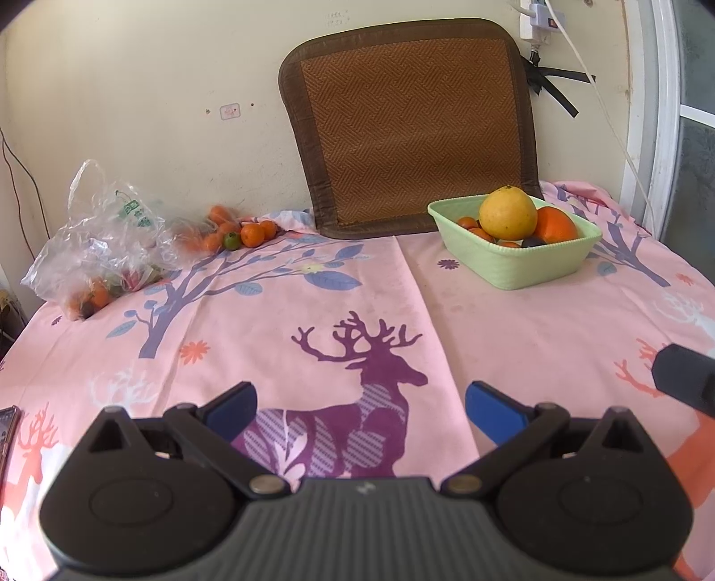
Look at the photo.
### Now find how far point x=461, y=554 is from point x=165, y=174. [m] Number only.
0.636

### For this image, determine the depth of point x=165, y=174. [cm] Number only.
47.9

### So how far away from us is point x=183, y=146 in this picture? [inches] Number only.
18.0

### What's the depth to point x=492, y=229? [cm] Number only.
32.3

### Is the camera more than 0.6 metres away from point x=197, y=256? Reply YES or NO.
NO

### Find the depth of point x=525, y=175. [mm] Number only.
497

